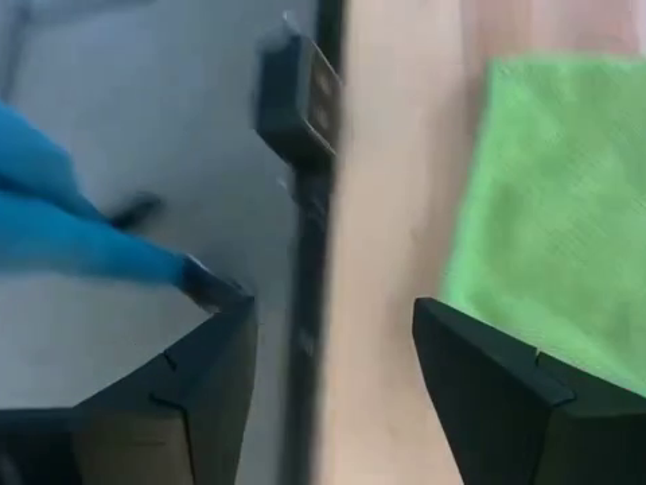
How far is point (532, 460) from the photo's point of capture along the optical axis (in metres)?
0.07

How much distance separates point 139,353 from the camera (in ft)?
0.82

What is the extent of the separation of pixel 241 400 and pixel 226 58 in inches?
9.71

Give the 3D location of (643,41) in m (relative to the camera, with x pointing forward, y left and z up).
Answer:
(0.200, -0.144, 0.091)

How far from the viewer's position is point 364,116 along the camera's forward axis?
0.24 m

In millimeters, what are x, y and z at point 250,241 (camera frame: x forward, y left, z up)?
(240, 40, 0)

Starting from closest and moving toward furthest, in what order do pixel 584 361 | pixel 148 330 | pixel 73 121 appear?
pixel 584 361, pixel 148 330, pixel 73 121

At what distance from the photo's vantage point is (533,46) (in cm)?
21.5

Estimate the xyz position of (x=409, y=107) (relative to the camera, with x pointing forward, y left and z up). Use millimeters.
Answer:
(229, -45, 70)

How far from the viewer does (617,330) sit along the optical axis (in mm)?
178

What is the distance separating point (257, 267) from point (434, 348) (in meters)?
0.15

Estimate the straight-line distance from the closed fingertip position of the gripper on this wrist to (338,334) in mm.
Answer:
107

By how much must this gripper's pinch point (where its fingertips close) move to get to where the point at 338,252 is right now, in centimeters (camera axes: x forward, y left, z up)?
(11.3, -0.2, 1.3)

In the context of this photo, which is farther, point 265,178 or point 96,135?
point 96,135

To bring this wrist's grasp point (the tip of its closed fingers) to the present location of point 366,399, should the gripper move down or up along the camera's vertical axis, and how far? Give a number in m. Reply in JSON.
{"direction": "down", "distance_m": 0.054}

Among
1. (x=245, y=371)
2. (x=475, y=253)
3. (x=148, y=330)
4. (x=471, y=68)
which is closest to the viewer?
(x=245, y=371)

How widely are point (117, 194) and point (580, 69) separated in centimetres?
26.8

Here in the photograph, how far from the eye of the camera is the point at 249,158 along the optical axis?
25.3 centimetres

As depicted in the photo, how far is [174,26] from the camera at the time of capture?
299 millimetres

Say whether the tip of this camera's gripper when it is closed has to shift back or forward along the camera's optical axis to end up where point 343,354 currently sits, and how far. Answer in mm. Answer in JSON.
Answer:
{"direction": "forward", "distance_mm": 101}

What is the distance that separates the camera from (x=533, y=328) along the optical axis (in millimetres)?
188

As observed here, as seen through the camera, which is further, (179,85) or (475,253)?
(179,85)

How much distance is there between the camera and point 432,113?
0.734 ft

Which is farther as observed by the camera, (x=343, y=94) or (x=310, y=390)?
(x=343, y=94)

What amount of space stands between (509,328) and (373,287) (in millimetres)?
62

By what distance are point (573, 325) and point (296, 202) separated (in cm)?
14.0

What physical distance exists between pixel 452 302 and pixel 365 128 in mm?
101
